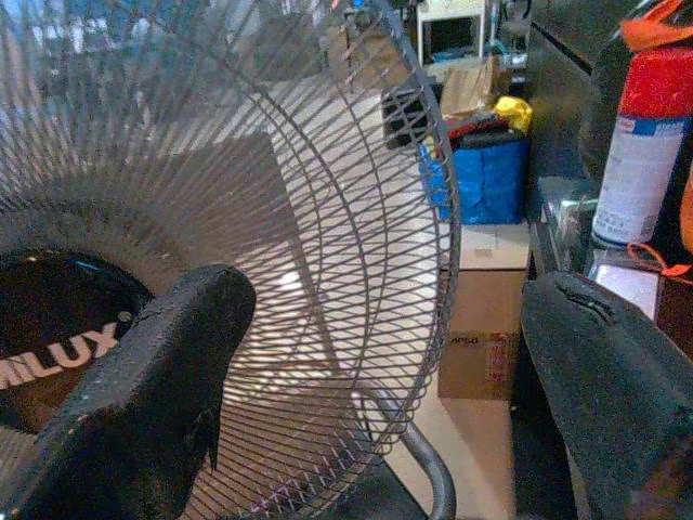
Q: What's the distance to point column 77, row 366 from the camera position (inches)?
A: Approximately 6.8 in.
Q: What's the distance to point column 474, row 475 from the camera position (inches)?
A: Approximately 35.9 in.
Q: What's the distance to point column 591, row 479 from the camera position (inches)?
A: Approximately 2.9 in.
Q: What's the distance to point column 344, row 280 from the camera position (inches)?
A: Approximately 10.1 in.
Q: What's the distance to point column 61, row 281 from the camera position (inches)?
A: Approximately 6.4 in.
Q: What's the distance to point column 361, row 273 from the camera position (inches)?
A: Approximately 10.0 in.
